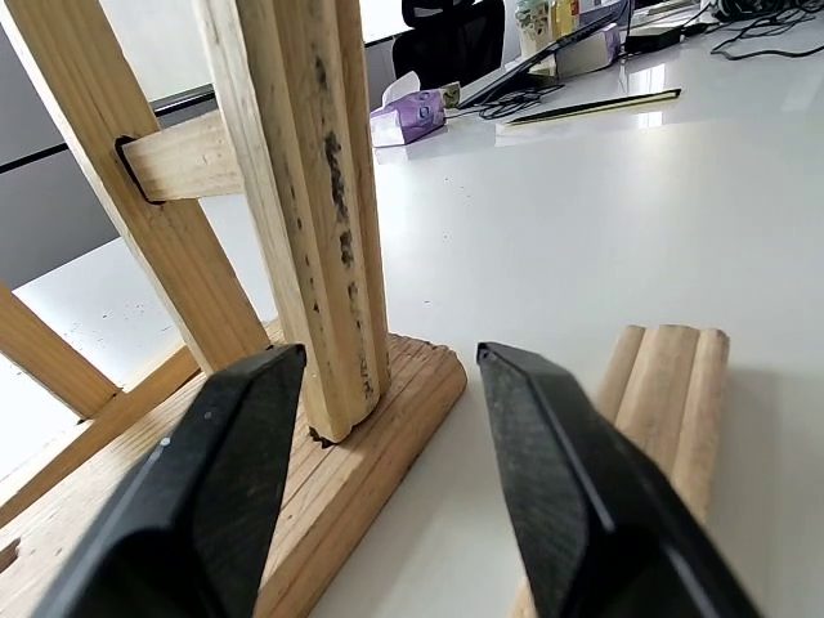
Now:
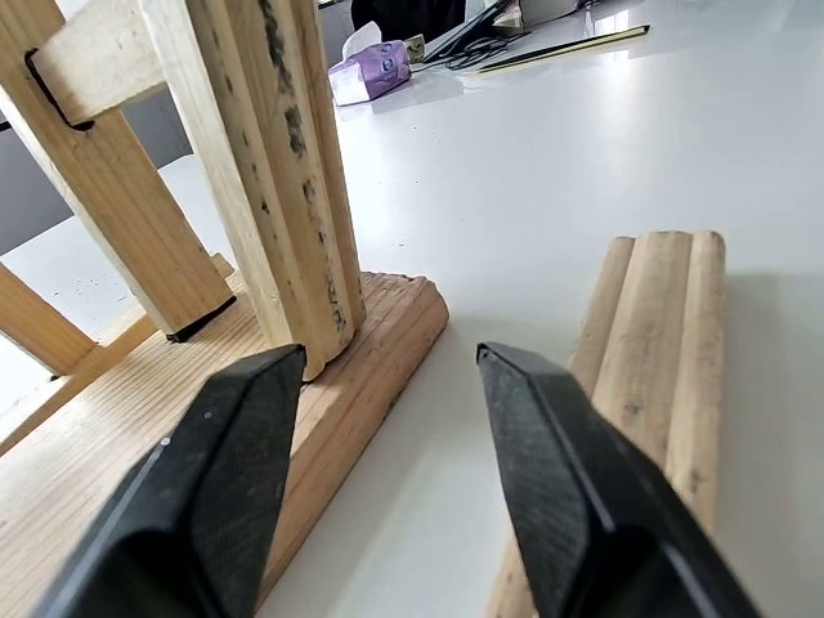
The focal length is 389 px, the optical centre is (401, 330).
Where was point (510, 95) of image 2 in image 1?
[540, 153]
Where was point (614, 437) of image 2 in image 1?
on the gripper
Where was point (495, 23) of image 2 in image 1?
[530, 72]
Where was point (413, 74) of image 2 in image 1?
[448, 119]
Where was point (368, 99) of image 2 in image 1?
[403, 143]
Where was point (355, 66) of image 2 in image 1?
[394, 113]
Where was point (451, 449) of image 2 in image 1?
[461, 520]
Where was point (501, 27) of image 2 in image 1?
[536, 76]
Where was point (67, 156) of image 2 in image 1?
[143, 226]
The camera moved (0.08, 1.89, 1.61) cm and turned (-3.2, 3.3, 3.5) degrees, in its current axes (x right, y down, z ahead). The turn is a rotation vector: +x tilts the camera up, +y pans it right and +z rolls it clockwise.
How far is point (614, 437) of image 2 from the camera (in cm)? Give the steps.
Match in image 1: it moves with the camera, so can't triangulate
Depth by eye: about 6.0 cm
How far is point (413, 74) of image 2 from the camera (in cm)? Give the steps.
Match in image 1: (448, 119)
Lens distortion: small
Corrected for the turn = (448, 119) rotated by (3.2, -3.3, -3.5) degrees = (413, 89)
Shift in y = 89 - 74 = 15 px
Pixels from centre = 89 - 330 = -241 px
Depth = (focal length * move down - pixels from centre * move ahead) / shift = (389 * 1.89 - (-241) * 1.61) / 15 = (735.21 - (-388.01)) / 15 = 1123.22 / 15 = 74.9 cm
